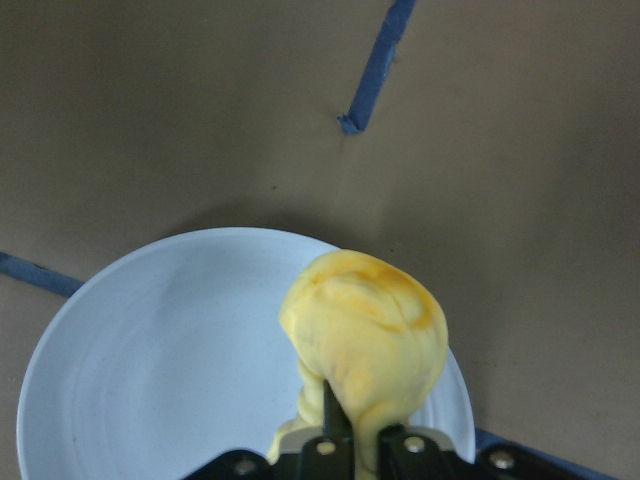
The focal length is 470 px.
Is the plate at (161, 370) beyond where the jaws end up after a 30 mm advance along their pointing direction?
Yes.
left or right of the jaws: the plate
I'm going with left.
